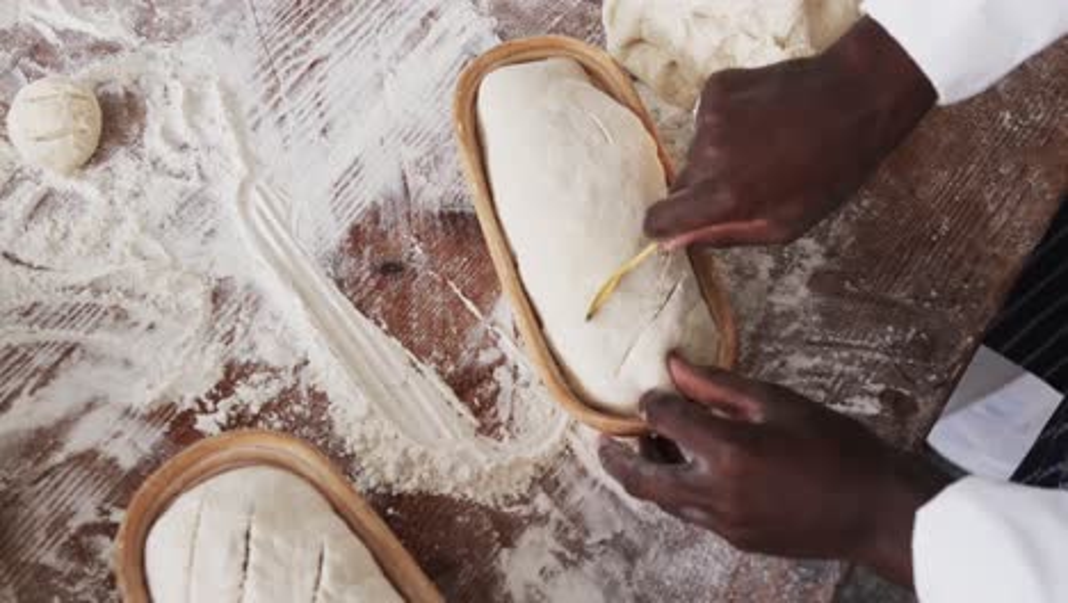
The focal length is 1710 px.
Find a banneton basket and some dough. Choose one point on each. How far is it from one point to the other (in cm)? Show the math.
Banneton basket: at (503, 247), depth ≈ 113.7 cm
Dough: at (587, 229), depth ≈ 110.9 cm
Difference in the image plane ≈ 5.6 cm
Depth difference = 113.7 - 110.9 = 2.8 cm
Total distance = sqrt(difference in the image plane^2 + depth difference^2) = sqrt(5.6^2 + 2.8^2) = 6.3 cm
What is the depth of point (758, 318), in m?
1.19
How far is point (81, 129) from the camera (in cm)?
120.5
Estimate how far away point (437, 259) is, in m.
1.21
